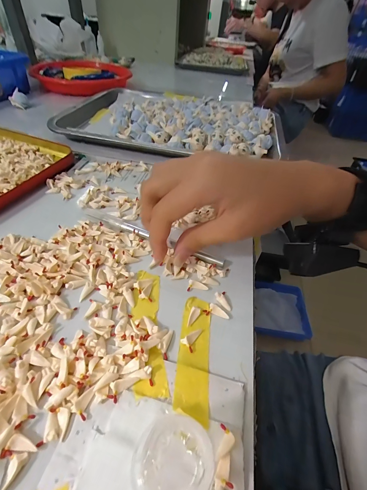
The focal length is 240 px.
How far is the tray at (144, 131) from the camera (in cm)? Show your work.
Opposite edges: (47, 119), (285, 144)
Physical size ≈ 41.0 cm
Apparent size = √((285 − 47)² + (144 − 119)²) = 239 px
Distance = focal length × physical size ÷ apparent size = 240 × 41.0 ÷ 239 = 41.2 cm
